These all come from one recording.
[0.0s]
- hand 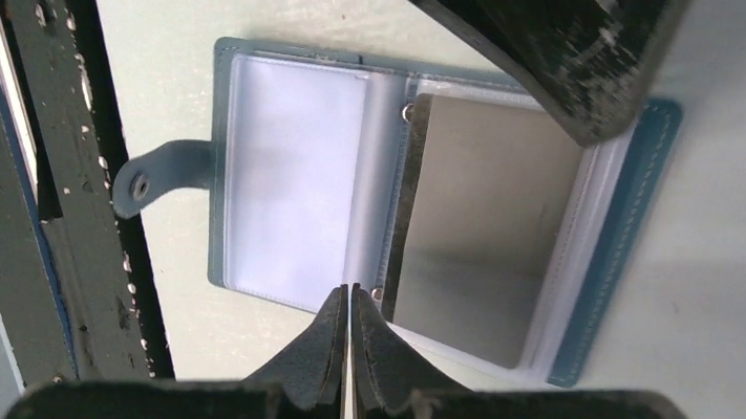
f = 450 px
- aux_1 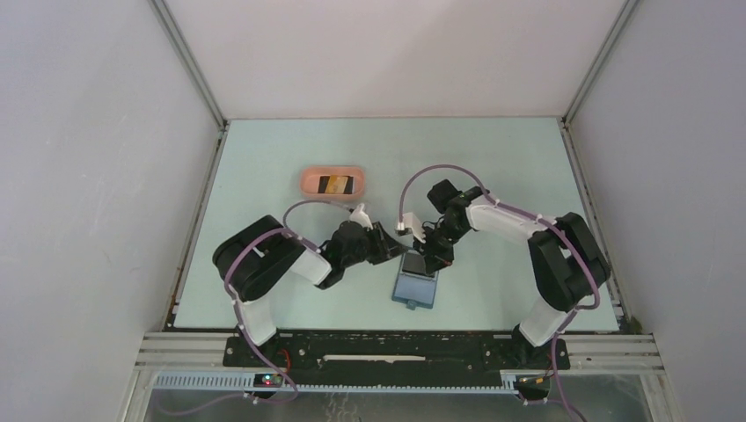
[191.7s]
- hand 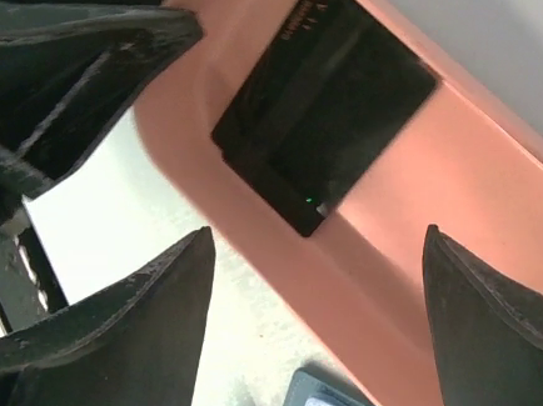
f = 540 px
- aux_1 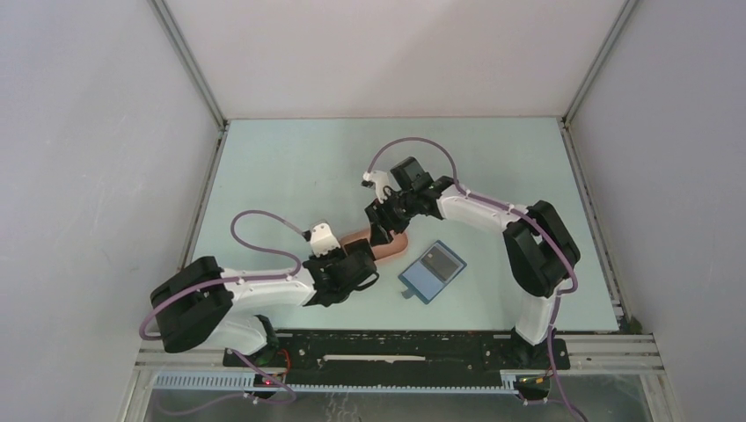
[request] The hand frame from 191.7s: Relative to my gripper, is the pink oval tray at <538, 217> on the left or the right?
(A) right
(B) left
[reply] (A)
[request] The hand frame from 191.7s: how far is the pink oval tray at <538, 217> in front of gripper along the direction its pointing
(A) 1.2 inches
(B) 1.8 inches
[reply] (A)
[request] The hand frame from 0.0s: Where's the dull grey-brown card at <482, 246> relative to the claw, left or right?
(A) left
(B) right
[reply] (B)
